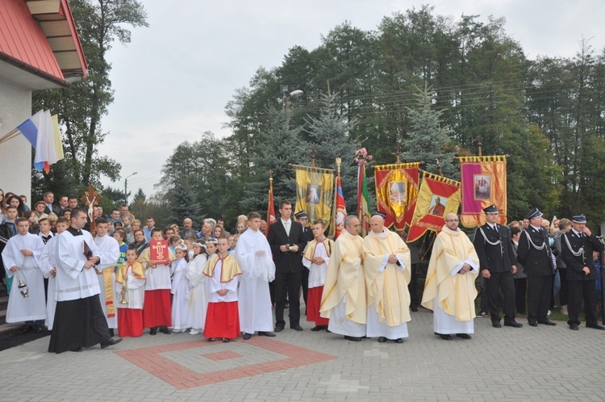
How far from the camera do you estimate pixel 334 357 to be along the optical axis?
7.63 metres

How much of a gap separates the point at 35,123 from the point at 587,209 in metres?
37.4

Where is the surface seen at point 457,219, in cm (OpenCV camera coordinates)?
(266, 31, 948)

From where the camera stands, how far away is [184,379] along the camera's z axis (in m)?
6.48

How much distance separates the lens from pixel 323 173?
15.1 metres

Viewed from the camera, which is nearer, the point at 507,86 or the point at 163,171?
the point at 507,86

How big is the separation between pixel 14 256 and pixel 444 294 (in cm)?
732

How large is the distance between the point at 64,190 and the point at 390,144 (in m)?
20.6

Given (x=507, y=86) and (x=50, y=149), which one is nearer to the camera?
(x=50, y=149)

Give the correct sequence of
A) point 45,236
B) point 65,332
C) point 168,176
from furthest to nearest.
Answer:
point 168,176, point 45,236, point 65,332

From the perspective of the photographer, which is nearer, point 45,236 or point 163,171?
point 45,236

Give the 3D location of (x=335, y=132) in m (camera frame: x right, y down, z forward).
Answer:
(1.03, -2.16, 17.55)

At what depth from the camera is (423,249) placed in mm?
12727

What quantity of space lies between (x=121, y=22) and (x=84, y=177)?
9.10 metres

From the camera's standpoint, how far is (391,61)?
38.7 metres

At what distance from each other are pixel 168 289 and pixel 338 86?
33259mm

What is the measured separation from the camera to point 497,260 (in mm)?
10039

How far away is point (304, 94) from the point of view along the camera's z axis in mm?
43875

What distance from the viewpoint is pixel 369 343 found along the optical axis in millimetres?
8656

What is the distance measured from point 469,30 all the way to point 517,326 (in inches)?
1396

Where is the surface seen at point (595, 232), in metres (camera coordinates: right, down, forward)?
(21.01, 2.23, 39.72)

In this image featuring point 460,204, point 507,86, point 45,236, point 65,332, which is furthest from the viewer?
point 507,86

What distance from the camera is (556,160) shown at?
1732 inches
